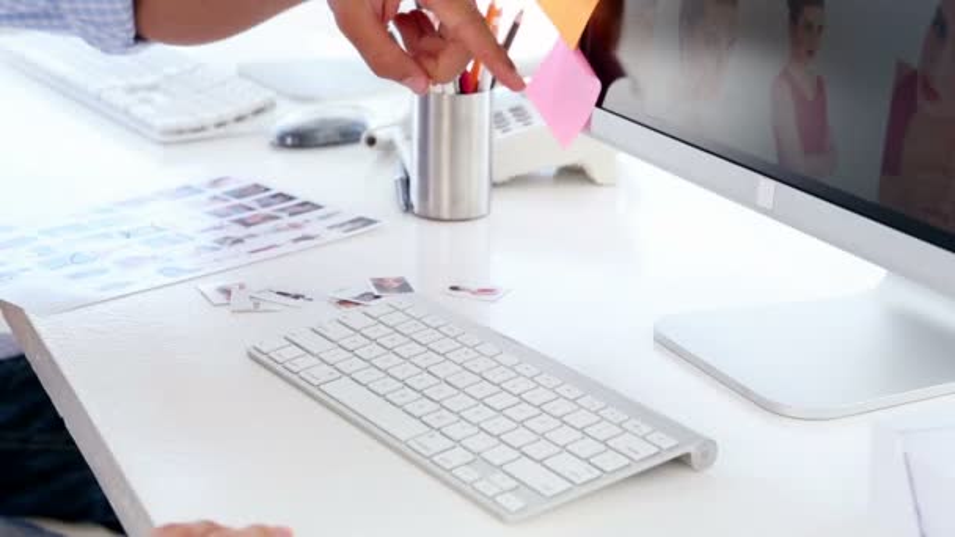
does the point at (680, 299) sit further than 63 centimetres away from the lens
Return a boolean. true
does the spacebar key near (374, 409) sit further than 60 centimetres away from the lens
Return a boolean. true
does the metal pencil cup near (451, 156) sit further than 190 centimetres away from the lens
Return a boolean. false
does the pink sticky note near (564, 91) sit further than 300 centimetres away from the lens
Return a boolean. false
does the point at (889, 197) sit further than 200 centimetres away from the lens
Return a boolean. false
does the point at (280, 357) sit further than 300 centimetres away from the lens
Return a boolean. false
